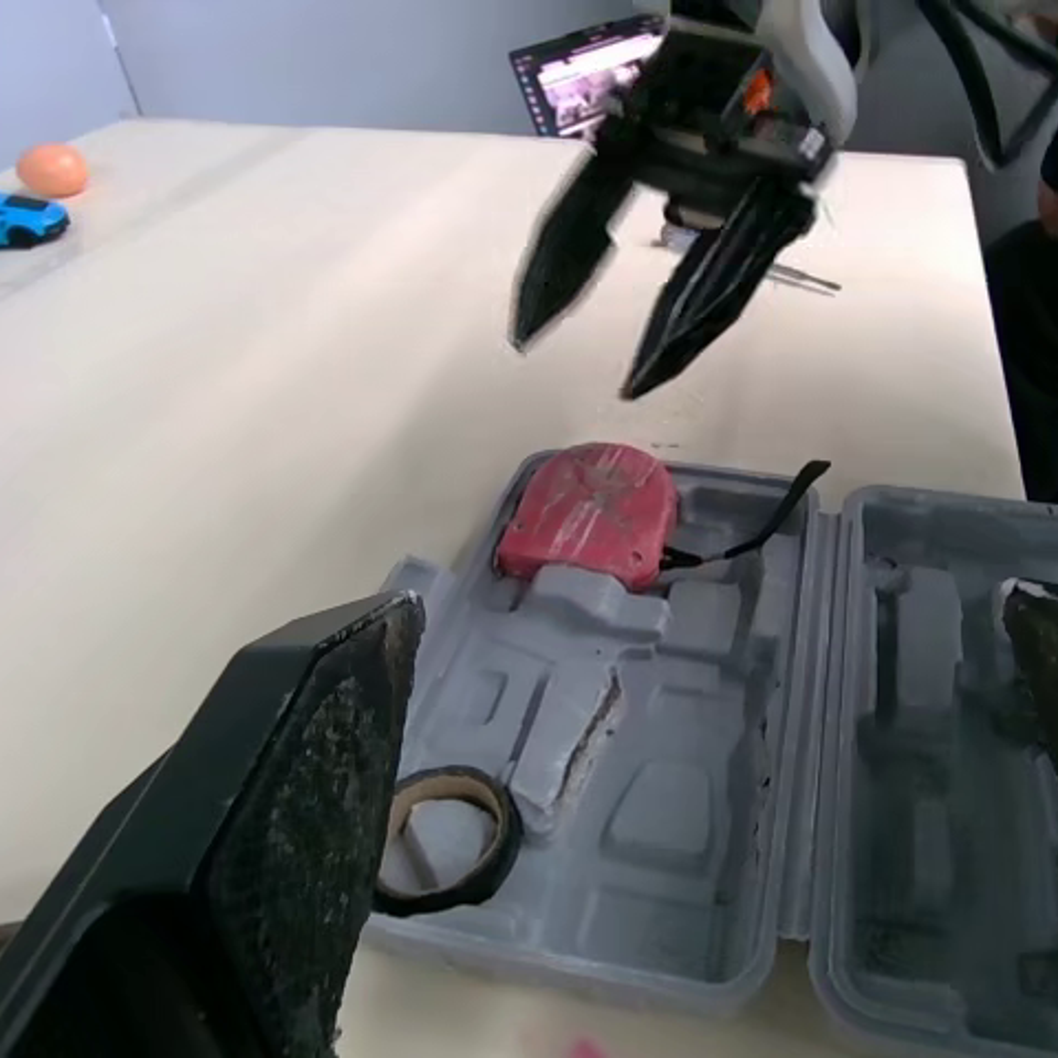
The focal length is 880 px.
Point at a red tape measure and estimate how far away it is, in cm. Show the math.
Pixel: (583, 505)
Endpoints: (516, 505), (674, 521)
Size in the image = sqrt((674 - 516)**2 + (521 - 505)**2) = 159 px
True size ~ 5.9 cm
Depth = focal length * true size / size in the image = 880 * 5.9 / 159 = 32.7 cm
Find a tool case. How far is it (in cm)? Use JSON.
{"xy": [655, 816], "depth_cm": 23.7}
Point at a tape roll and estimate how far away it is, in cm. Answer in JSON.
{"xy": [446, 838], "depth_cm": 23.0}
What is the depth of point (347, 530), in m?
0.344
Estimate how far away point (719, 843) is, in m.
0.228
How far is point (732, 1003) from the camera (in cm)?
19.5
